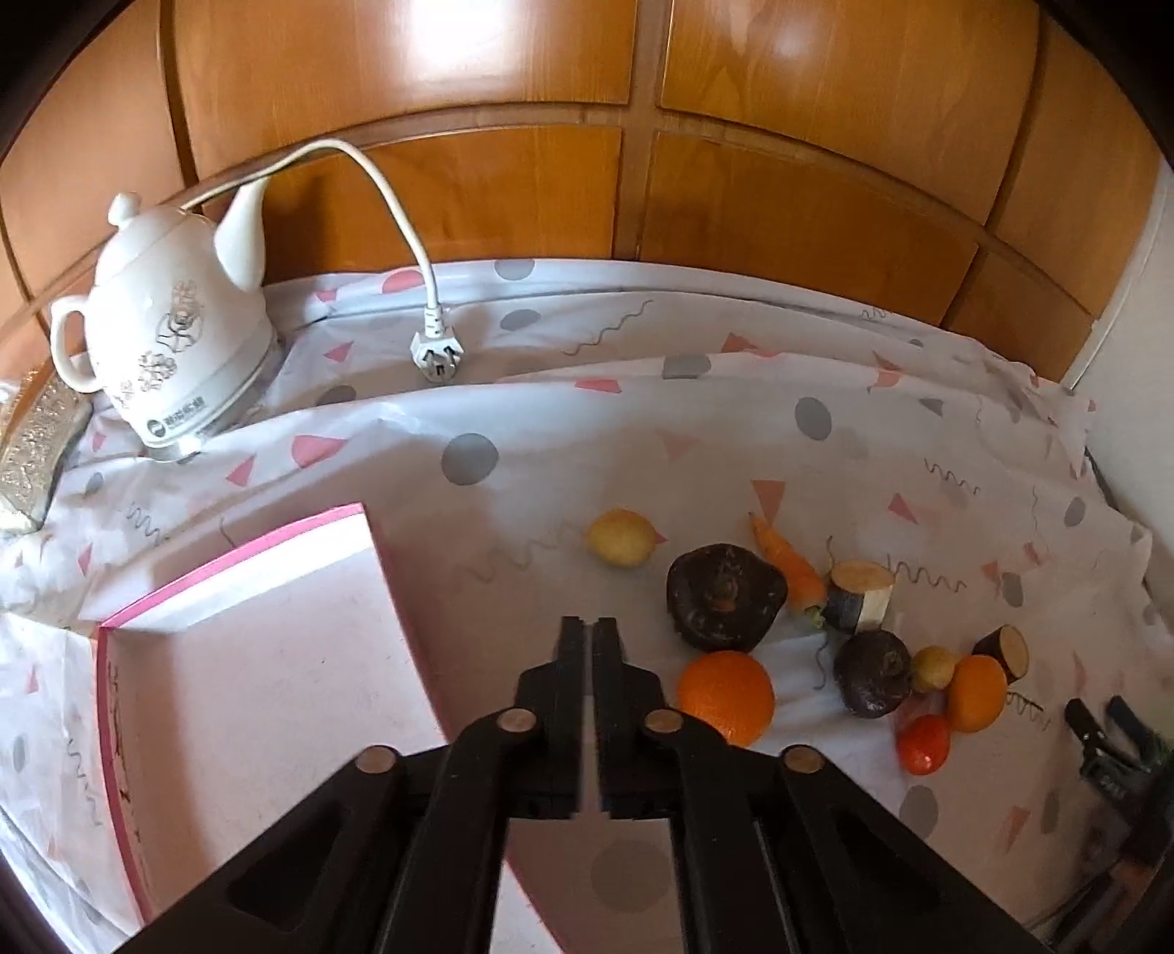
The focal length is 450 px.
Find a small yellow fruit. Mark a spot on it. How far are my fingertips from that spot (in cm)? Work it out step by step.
Where the fingertips would meet: at (582, 628), depth ≈ 13.1 cm
Small yellow fruit: at (620, 537), depth ≈ 19.3 cm
Forward = object depth − fingertip depth = 19.3 − 13.1 = 6.2 cm
Right of the fingertips ≈ 1.6 cm
Down from the fingertips ≈ -2.3 cm
Straight-line distance = √(forward² + right² + down²) = √(6.2² + 1.6² + (-2.3)²) = 6.8 cm
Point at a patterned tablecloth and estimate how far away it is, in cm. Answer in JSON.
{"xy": [660, 455], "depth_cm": 24.1}
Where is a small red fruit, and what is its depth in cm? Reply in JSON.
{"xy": [924, 745], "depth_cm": 13.8}
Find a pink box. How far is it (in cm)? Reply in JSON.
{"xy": [242, 660], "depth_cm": 15.6}
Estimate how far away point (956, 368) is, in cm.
34.2
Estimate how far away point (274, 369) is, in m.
0.272
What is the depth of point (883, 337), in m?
0.330
